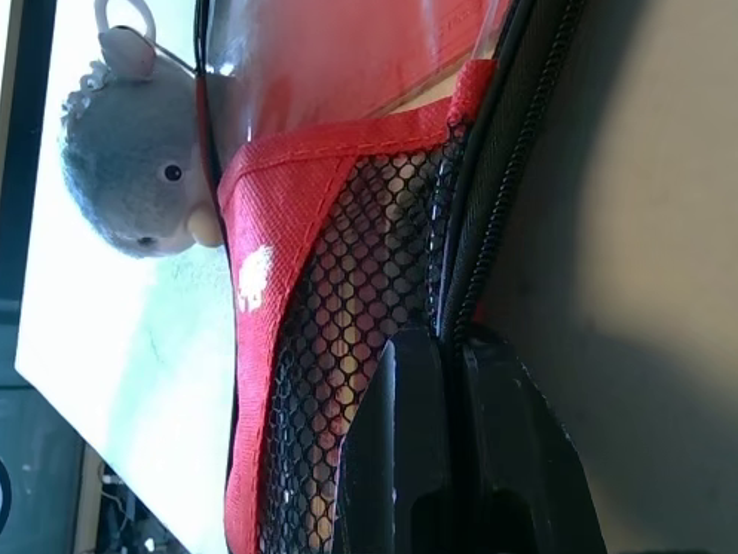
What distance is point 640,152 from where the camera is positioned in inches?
4.97

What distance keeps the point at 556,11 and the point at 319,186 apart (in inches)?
2.64

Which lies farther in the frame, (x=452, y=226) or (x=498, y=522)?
(x=452, y=226)

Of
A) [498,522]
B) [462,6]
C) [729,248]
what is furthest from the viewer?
[462,6]

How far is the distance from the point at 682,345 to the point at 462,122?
0.066 meters

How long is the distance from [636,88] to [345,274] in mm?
77

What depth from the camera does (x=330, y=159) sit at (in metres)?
0.151

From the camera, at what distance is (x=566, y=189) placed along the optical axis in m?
0.139

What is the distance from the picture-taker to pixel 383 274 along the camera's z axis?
0.443 ft

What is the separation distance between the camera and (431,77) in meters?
0.171

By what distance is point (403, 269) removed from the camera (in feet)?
0.440

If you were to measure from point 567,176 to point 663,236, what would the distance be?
0.090 feet

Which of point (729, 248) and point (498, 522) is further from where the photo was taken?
point (729, 248)

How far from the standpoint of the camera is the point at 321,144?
0.509 feet

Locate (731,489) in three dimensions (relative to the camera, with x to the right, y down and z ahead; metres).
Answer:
(0.069, 0.041, 0.106)

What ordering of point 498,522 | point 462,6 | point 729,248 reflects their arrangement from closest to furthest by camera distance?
point 498,522 → point 729,248 → point 462,6

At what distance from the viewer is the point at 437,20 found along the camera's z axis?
0.559ft

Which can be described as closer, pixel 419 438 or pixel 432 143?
pixel 419 438

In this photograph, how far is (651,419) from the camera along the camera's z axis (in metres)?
0.119

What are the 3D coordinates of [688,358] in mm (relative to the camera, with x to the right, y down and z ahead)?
(66, 17, 116)

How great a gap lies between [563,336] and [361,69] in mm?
114

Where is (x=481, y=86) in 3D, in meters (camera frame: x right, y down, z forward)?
(0.024, -0.041, 0.127)

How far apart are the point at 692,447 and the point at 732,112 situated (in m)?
0.068
